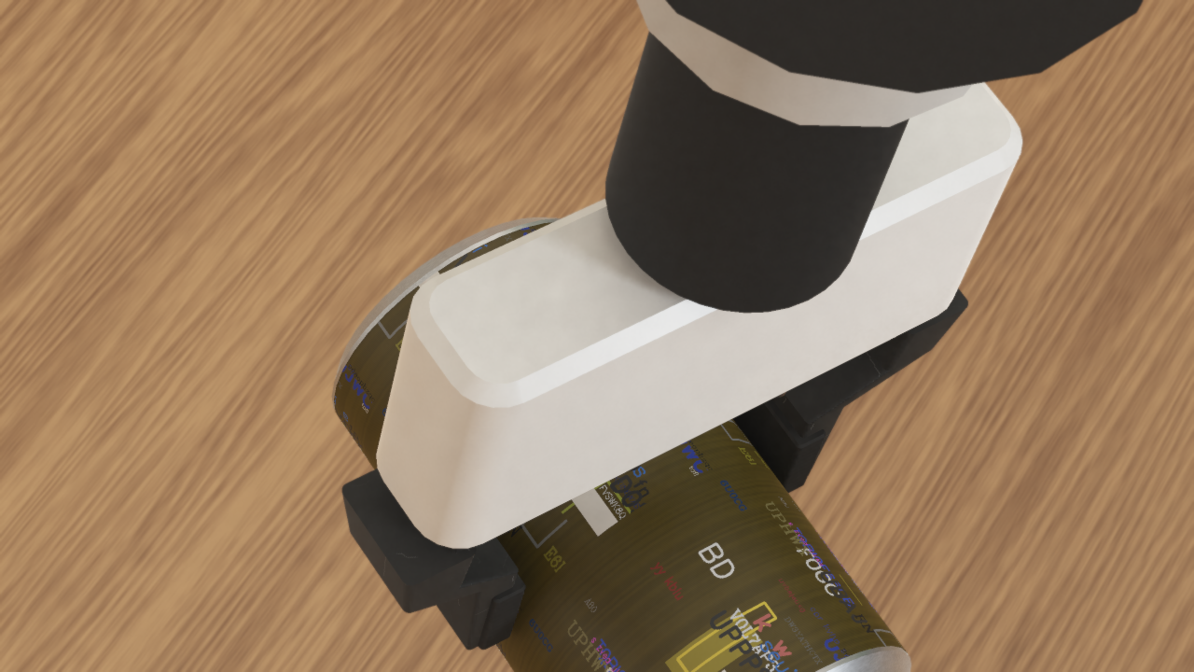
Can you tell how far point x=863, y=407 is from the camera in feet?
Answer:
5.9
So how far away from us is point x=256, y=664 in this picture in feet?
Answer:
5.5
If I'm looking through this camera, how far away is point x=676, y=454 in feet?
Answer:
2.3
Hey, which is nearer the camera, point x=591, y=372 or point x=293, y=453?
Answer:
point x=591, y=372
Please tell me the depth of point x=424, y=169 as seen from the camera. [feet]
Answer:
6.2
